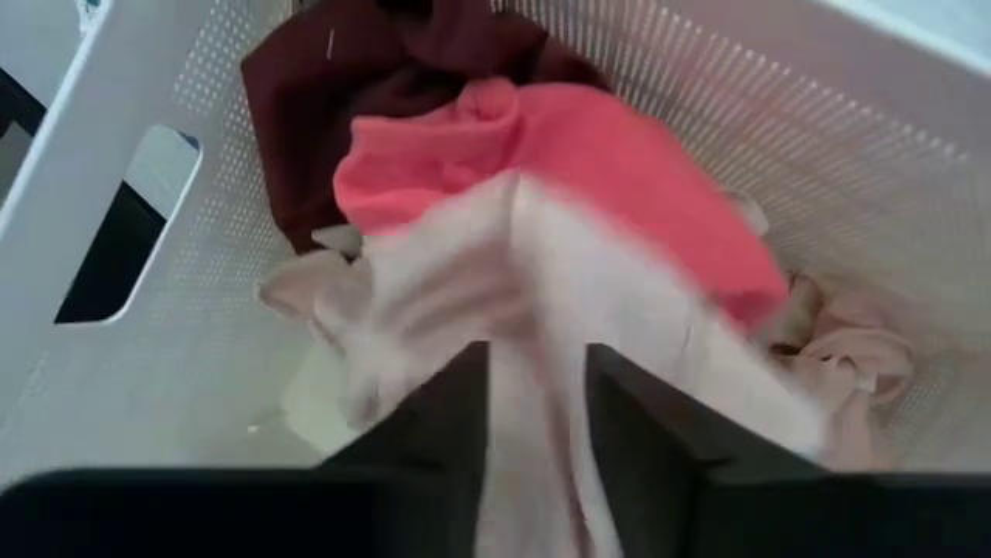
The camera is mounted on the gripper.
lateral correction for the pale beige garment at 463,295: Left
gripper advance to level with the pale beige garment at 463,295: 0.03 meters
